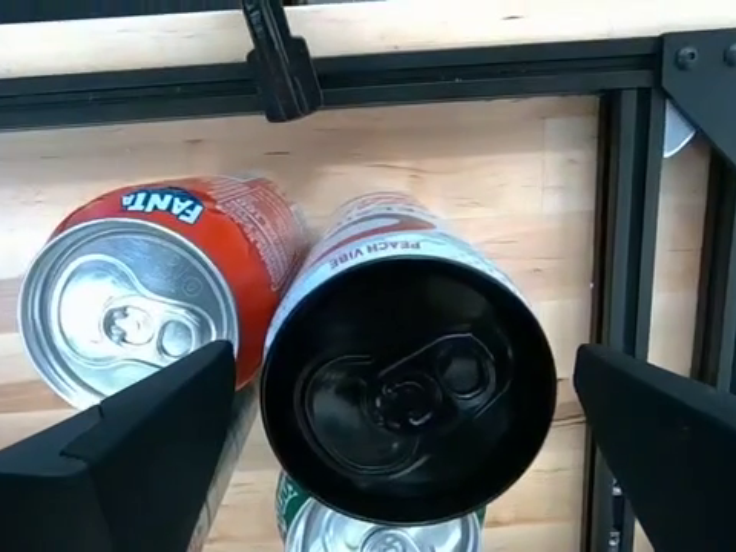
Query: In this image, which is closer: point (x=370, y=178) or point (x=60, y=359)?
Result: point (x=60, y=359)
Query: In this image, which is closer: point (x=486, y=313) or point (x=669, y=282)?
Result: point (x=486, y=313)
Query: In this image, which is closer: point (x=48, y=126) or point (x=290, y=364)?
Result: point (x=290, y=364)
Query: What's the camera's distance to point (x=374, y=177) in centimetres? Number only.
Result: 23.5
